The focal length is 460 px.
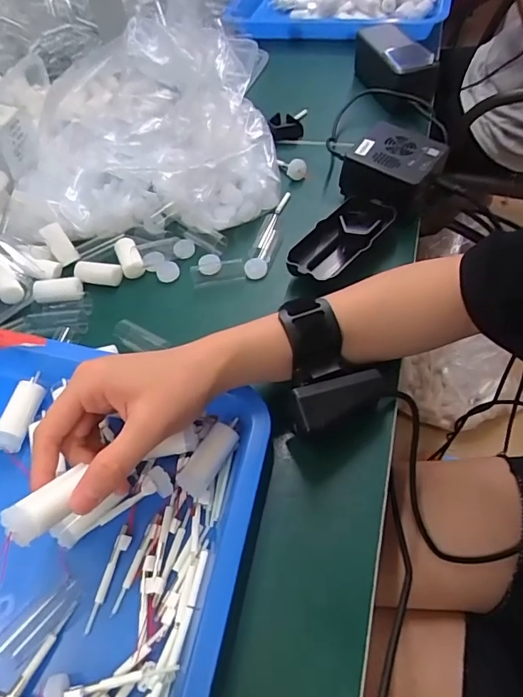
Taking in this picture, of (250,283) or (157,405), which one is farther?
(250,283)

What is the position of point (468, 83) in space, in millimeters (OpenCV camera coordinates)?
(477, -611, 1067)

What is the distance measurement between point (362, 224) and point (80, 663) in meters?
0.395

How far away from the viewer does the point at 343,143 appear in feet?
1.764

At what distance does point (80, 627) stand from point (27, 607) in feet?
0.115

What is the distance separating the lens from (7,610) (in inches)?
10.81

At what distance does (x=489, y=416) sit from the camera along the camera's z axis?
1.023 m

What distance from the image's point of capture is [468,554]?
0.397 m

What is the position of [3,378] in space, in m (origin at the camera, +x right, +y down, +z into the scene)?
(-0.199, 0.023, 0.356)

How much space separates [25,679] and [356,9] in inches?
34.30

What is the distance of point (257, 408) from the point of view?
321 millimetres

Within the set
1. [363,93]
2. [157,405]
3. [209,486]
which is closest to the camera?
[157,405]

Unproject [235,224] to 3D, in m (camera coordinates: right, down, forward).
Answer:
(-0.026, -0.125, 0.467)

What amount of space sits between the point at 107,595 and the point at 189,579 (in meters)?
0.050

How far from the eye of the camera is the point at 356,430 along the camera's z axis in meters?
0.334

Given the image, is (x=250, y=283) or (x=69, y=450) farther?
(x=250, y=283)

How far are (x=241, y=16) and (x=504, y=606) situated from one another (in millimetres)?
830

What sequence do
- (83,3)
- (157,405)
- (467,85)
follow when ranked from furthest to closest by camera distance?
(467,85) > (83,3) > (157,405)

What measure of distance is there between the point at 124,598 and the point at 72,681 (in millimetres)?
46

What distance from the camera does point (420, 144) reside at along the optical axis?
0.440 m

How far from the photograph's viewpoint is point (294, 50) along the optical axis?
2.289 ft

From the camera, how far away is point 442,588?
402 millimetres

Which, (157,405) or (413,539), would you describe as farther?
(413,539)
